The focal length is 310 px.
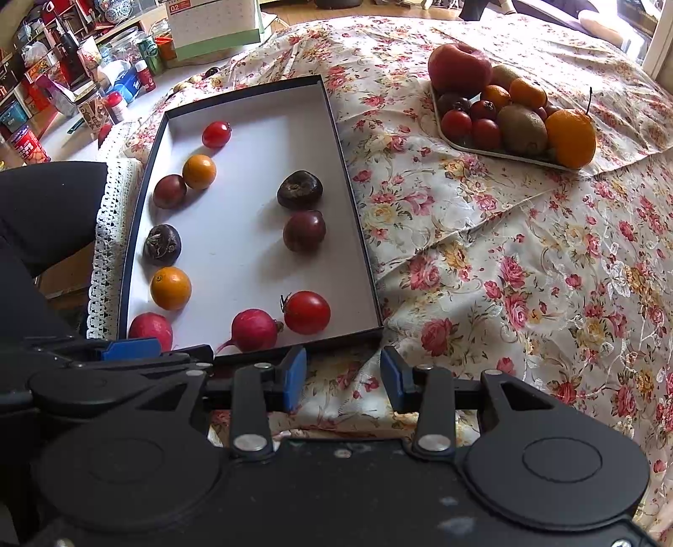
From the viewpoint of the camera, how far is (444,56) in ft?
0.86

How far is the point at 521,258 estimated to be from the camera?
22.6 cm

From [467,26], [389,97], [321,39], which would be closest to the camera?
[389,97]

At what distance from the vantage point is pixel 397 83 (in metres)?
0.32

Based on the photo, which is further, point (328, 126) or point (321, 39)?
point (321, 39)

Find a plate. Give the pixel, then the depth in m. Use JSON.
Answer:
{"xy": [462, 144], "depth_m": 0.278}

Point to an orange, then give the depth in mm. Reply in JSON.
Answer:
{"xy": [570, 138], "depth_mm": 237}

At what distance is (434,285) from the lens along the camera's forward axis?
216 mm

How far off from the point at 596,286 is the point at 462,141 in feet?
0.61

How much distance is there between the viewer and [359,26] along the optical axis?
16.80 inches

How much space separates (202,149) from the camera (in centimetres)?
33.1

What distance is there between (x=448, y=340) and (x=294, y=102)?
12.90 inches

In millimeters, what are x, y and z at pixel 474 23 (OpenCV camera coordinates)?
(355, -698, 596)

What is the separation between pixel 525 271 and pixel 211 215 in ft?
0.94

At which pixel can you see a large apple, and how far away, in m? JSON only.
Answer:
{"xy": [458, 67], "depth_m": 0.262}

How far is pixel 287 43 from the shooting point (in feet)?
1.55

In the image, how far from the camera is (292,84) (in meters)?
0.33

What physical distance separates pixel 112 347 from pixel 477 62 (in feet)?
1.31

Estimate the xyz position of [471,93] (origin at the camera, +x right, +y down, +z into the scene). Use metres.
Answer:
(0.141, -0.205, 0.286)

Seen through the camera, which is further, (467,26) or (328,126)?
(467,26)
